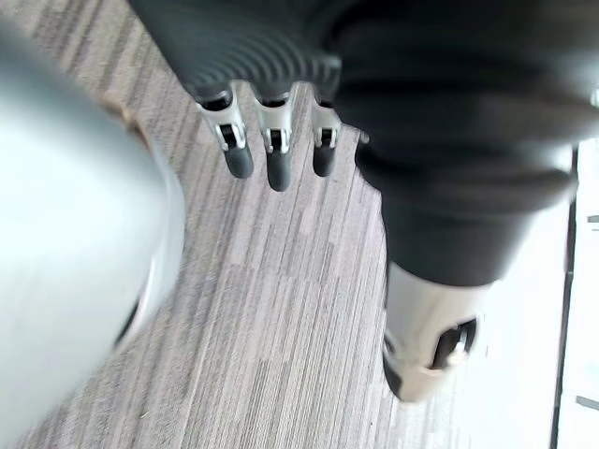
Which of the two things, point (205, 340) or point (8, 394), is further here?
point (205, 340)

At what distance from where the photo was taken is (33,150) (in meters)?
0.10

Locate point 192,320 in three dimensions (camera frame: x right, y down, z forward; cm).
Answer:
(-24.8, 19.1, 60.7)

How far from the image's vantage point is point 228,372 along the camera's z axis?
25.78 inches

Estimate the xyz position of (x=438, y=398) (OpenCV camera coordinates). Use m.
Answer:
(0.538, 0.695, 1.177)

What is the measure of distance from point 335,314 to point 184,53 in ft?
2.72

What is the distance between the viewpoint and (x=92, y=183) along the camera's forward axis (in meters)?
0.12

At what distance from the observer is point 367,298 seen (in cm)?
93.6

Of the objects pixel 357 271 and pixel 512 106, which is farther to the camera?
pixel 357 271

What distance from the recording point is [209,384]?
627 mm

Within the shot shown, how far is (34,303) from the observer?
93mm

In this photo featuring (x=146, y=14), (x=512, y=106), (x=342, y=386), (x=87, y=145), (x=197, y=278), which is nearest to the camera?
(x=512, y=106)

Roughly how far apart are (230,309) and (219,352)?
9.6 cm

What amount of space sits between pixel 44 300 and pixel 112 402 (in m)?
0.58

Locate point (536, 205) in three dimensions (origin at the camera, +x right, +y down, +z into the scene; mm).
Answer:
(39, -4, 49)

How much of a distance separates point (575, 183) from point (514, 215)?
0.03 m

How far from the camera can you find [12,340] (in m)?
0.09

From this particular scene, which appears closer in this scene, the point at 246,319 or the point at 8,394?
the point at 8,394

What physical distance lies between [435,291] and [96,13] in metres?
0.74

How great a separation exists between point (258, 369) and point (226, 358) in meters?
0.10

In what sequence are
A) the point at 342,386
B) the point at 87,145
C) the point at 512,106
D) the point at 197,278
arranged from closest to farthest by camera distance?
the point at 512,106 → the point at 87,145 → the point at 197,278 → the point at 342,386

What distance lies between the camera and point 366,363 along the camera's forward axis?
927 millimetres

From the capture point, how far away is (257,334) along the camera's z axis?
70.1 centimetres
